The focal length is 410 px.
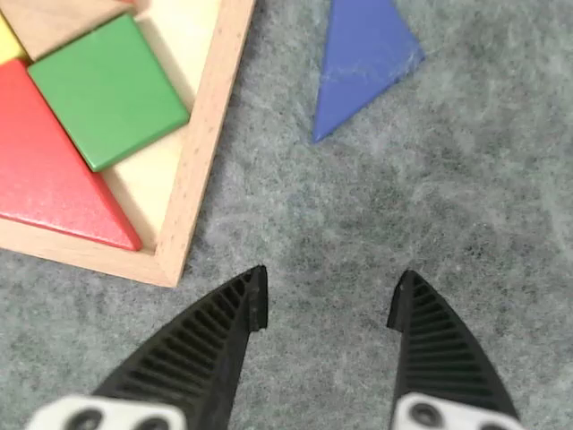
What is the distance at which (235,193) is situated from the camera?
0.15m

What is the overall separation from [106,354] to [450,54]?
0.560 ft

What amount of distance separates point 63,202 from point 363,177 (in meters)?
0.10

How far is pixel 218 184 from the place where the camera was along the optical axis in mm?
150

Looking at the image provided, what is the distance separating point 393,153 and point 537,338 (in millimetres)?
101

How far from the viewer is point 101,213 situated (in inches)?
5.31

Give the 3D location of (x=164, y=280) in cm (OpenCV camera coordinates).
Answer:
(-4.1, 2.4, 14.2)

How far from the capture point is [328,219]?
6.10 inches

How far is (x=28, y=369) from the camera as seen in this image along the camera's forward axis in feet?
0.49

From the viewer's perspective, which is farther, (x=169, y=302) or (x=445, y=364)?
(x=169, y=302)

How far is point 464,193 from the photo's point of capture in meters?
0.16

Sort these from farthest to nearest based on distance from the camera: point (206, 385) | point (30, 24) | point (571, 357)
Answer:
point (571, 357) → point (30, 24) → point (206, 385)

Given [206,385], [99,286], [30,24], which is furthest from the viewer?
[99,286]

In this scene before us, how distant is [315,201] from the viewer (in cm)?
15.4

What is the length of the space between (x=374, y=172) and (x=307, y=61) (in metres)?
0.05

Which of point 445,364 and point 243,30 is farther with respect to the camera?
point 243,30

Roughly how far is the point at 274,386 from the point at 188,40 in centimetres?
13.2

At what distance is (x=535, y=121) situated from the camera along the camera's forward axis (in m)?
0.16

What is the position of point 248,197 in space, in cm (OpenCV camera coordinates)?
(-1.3, -0.5, 15.1)

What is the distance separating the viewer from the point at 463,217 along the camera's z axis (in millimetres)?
160

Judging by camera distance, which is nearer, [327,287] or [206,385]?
[206,385]

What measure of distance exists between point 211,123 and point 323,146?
0.04 meters

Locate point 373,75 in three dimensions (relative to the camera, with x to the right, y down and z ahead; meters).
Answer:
(0.032, -0.048, 0.143)
